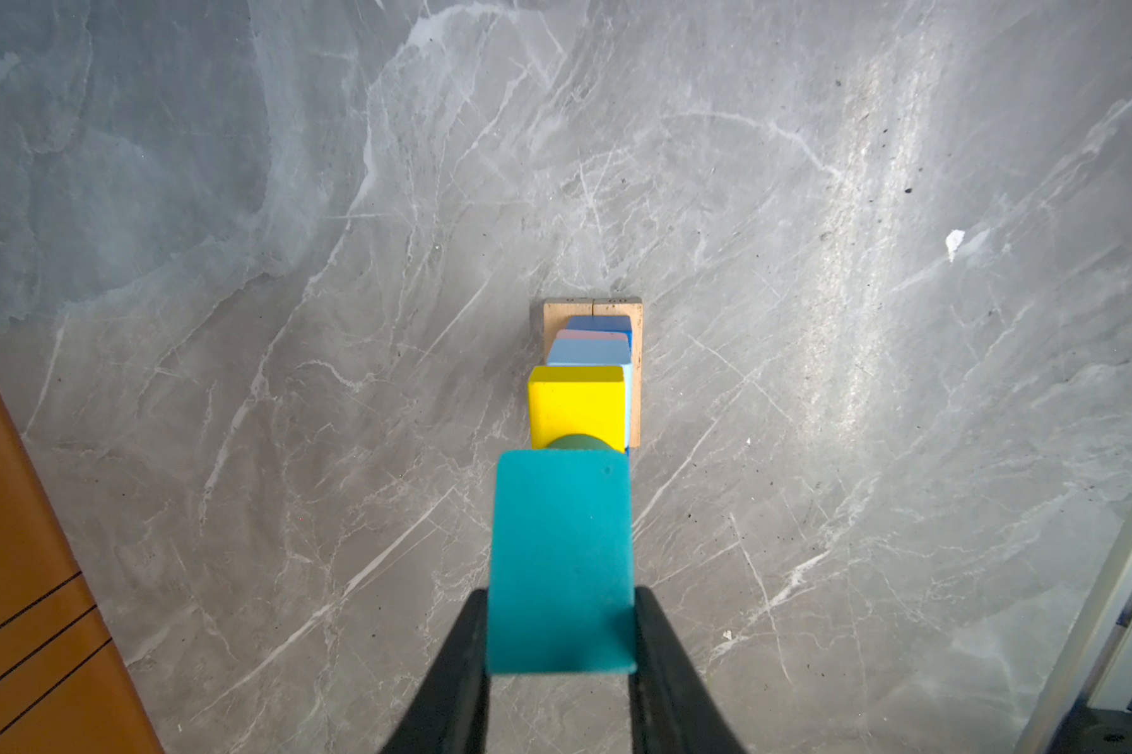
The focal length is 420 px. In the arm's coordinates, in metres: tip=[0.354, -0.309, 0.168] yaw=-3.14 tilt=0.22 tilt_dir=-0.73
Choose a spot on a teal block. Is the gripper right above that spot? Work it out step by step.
Teal block: at (561, 584)
Where the gripper would land: (557, 615)
Offset right in the image ≈ 0.002 m
Offset up in the image ≈ 0.013 m
Image right, in the arm's axes = (cos(yaw), sin(yaw)) = (cos(-3.14), sin(-3.14)) = (-1.000, -0.002)
Image up, in the arm's axes = (-sin(yaw), cos(yaw)) = (0.002, -1.000)
Move = offset right · image right + offset up · image up = 0.002 · (-1.000, -0.002) + 0.013 · (0.002, -1.000) = (-0.002, -0.013) m
Target = tip + move = (0.354, -0.309) + (-0.002, -0.013) = (0.352, -0.322) m
Length of the move = √((-0.002)² + (-0.013)²) = 0.013 m
Lined up (within 0.02 m)? 0.013 < 0.02, so yes
